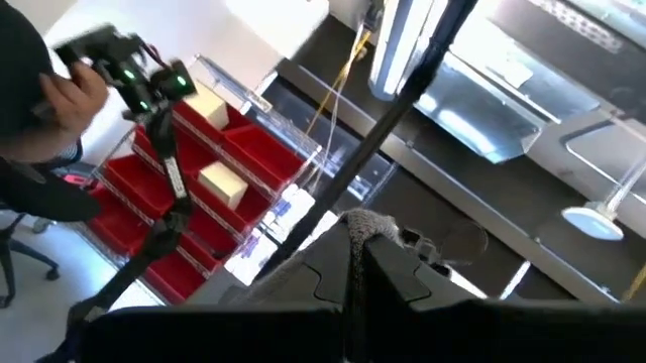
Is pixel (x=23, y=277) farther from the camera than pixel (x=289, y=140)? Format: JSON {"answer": false}
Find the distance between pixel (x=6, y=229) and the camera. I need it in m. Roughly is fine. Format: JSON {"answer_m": 2.0}
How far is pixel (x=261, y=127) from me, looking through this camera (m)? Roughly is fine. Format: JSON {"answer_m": 2.9}
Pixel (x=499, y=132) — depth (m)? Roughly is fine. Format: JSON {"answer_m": 2.8}
